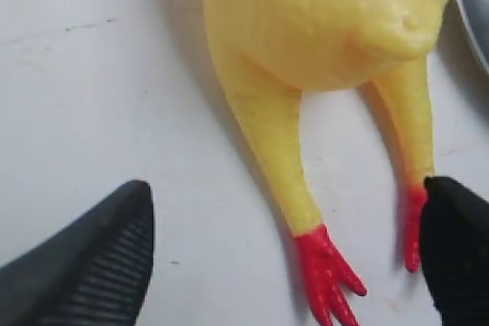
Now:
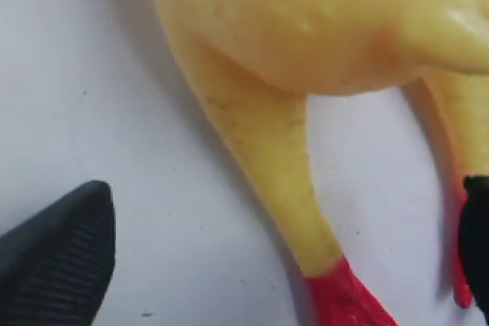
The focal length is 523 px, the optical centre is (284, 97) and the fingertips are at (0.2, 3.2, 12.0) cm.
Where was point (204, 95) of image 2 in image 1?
[232, 93]
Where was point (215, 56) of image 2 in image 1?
[246, 63]
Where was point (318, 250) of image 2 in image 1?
[304, 213]
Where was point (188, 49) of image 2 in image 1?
[226, 59]
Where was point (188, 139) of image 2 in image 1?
[215, 132]
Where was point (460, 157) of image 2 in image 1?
[409, 156]
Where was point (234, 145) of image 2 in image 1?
[250, 131]
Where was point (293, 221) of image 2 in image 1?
[287, 191]
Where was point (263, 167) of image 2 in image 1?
[269, 149]
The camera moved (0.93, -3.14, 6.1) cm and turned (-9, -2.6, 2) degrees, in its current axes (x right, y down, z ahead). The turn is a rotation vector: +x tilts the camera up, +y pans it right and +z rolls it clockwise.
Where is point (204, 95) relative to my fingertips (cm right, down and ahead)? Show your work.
Same point in image 1: (232, 93)
Lens distortion: small
Corrected for the turn = (232, 93) rotated by (9, 2.6, -2) degrees = (254, 12)
Parallax in y = 12 - 95 = -83 px
Pixels from centre = 12 - 97 = -85 px
Depth = (focal length × move down - pixels from centre × move ahead) / parallax = (523 × (-3.14) - (-85) × 6.1) / (-83) = (-1642.22 - (-518.5)) / (-83) = -1123.72 / (-83) = 13.5 cm
Right of the camera = (x - centre x) × depth / focal length = (204 - 284) × 13.5 / 523 = -2.1 cm
Down from the camera = (y - centre y) × depth / focal length = (95 - 97) × 13.5 / 523 = -0.1 cm
From the fingertips = (right, down, depth) - fingertips = (-2.1, -0.1, 13.5) - (0.2, 3.2, 12.0) = (-2.3, -3.3, 1.5) cm
Would closing now pinch that exact spot? no
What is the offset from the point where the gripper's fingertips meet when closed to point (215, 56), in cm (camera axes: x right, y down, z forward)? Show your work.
Same point in image 1: (246, 63)
Lens distortion: small
Corrected for the turn = (246, 63) rotated by (9, 2.6, -2) degrees = (267, -20)
Parallax in y = -20 - 56 = -76 px
Pixels from centre = -20 - 97 = -117 px
Depth = (focal length × move down - pixels from centre × move ahead) / parallax = (523 × (-3.14) - (-117) × 6.1) / (-76) = (-1642.22 - (-713.7)) / (-76) = -928.52 / (-76) = 12.2 cm
Right of the camera = (x - centre x) × depth / focal length = (215 - 284) × 12.2 / 523 = -1.6 cm
Down from the camera = (y - centre y) × depth / focal length = (56 - 97) × 12.2 / 523 = -1.0 cm
From the fingertips = (right, down, depth) - fingertips = (-1.6, -1.0, 12.2) - (0.2, 3.2, 12.0) = (-1.8, -4.2, 0.2) cm
Would closing now pinch that exact spot? no
